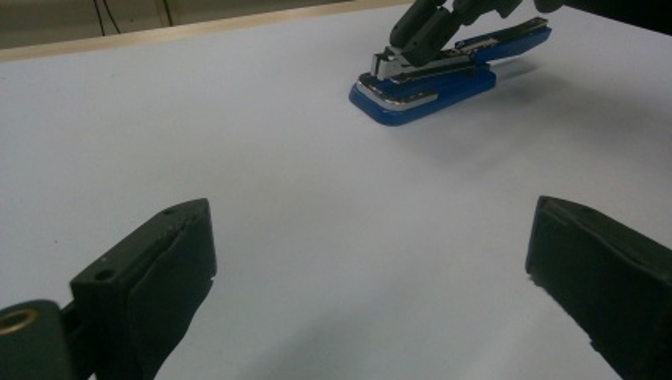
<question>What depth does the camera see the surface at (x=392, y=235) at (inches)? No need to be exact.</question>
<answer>roughly 7 inches</answer>
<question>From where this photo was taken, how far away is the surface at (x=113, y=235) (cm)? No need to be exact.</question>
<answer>roughly 17 centimetres</answer>
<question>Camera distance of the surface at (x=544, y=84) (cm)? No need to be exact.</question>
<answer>roughly 32 centimetres</answer>
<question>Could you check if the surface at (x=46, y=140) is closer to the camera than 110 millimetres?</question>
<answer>no</answer>
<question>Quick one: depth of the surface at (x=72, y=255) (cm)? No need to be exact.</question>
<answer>roughly 16 centimetres</answer>
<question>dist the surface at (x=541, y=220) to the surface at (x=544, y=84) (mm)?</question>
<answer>roughly 297 millimetres</answer>
